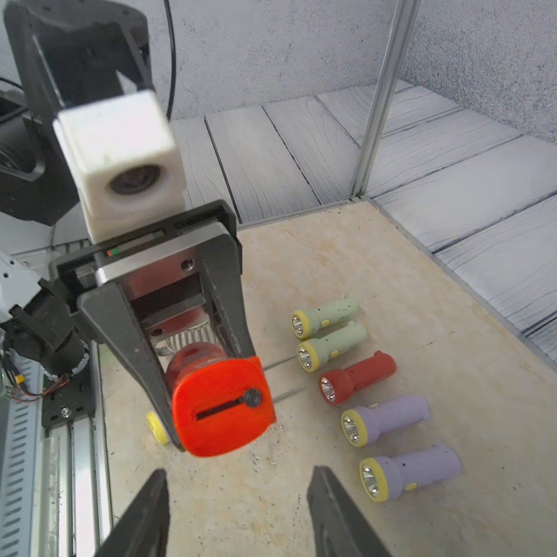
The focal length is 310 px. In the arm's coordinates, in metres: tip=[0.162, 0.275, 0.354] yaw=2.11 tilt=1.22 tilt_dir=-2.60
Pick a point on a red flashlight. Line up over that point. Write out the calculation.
Red flashlight: at (340, 381)
Going straight down, the gripper lands: below the picture
Gap right in the picture ≈ 0.138 m
Gap up in the picture ≈ 0.202 m
Picture right, in the arm's axes = (cos(yaw), sin(yaw)) = (cos(2.11), sin(2.11)) = (-0.513, 0.858)
Picture up, in the arm's axes = (-sin(yaw), cos(yaw)) = (-0.858, -0.513)
Move = gap right × picture right + gap up × picture up = 0.138 × (-0.513, 0.858) + 0.202 × (-0.858, -0.513) = (-0.244, 0.015) m
Target = tip + move = (0.162, 0.275) + (-0.244, 0.015) = (-0.082, 0.290) m
Distance to move = √((-0.244)² + 0.015²) = 0.244 m
Lined up before the move (within 0.02 m)? 0.244 ≥ 0.02, so no
